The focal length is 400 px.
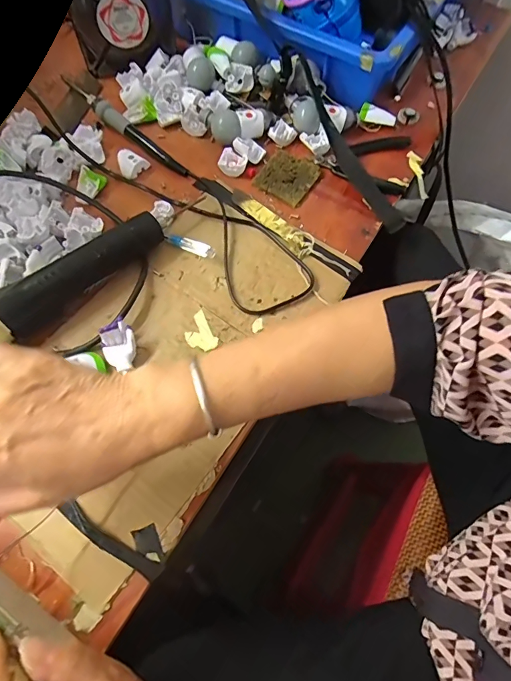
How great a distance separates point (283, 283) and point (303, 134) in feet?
0.66

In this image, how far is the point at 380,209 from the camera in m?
0.44

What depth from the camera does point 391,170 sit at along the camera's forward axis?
0.47 meters

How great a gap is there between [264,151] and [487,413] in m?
0.37

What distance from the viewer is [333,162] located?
0.46 meters

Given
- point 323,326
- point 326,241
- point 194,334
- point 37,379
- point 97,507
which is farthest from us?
point 326,241

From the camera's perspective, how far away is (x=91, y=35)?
507mm

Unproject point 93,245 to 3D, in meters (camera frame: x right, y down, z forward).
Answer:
(-0.145, -0.086, 0.360)

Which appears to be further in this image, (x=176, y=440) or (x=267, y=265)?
(x=267, y=265)

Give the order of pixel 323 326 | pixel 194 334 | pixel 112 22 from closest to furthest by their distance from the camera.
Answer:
pixel 323 326 < pixel 194 334 < pixel 112 22

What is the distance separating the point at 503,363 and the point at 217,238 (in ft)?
0.93

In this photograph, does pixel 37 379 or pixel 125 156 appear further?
pixel 125 156

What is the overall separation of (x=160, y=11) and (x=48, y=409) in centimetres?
51.9

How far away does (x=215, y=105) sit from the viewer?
495 millimetres

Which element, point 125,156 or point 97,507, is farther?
point 125,156

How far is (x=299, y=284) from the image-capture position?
1.294ft

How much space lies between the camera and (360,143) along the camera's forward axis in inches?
19.10

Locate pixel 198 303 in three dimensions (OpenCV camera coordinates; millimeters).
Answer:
(-55, -36, 388)

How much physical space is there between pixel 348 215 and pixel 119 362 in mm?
286

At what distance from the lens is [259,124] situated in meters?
0.47

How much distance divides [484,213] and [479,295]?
367 millimetres

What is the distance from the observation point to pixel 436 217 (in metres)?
0.56

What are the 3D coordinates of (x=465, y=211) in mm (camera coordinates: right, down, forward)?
(283, -174, 540)
